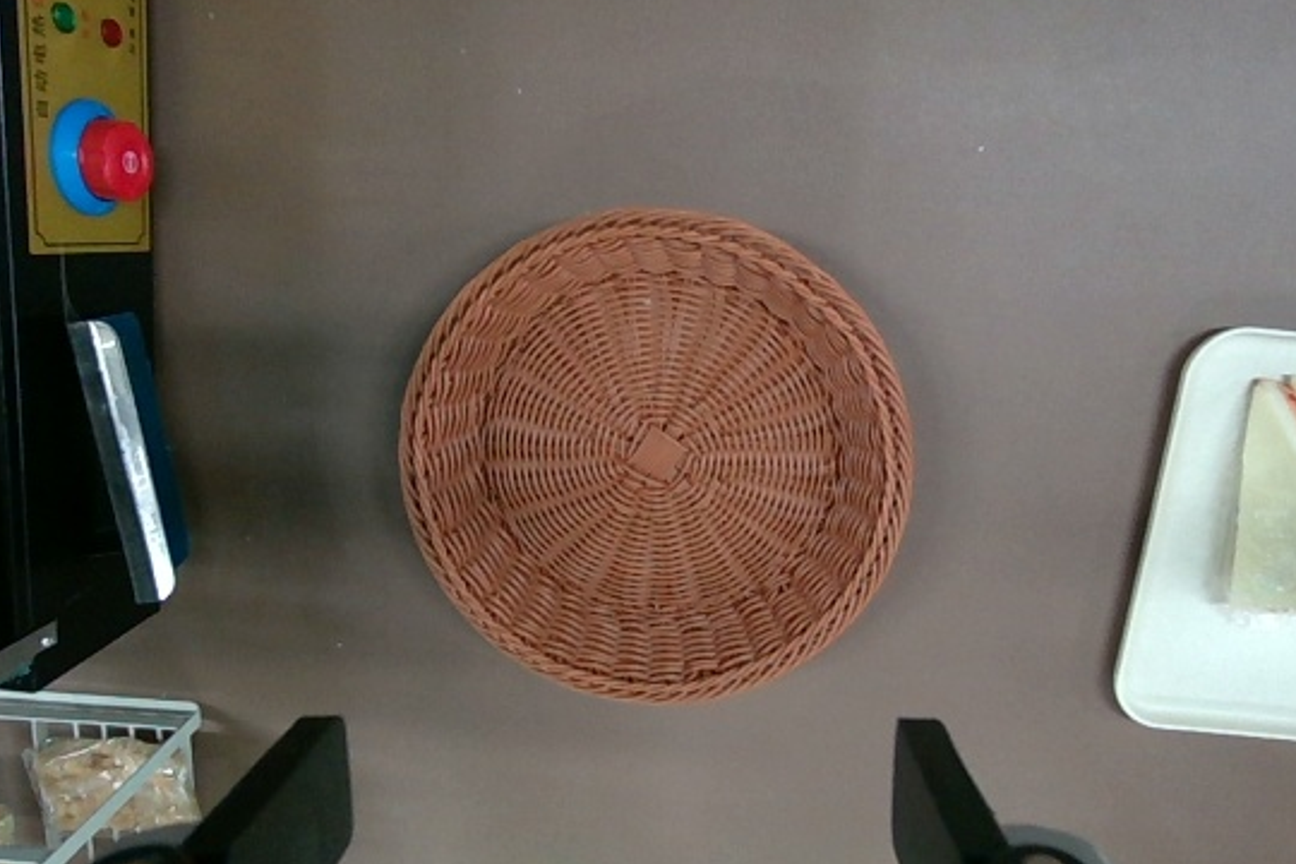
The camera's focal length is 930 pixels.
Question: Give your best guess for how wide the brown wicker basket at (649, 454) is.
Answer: About 0.290 m, judging by the image.

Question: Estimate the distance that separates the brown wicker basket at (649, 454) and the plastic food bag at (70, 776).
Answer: My estimate is 0.446 m.

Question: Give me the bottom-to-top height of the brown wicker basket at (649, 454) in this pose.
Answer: It stands 0.058 m high.

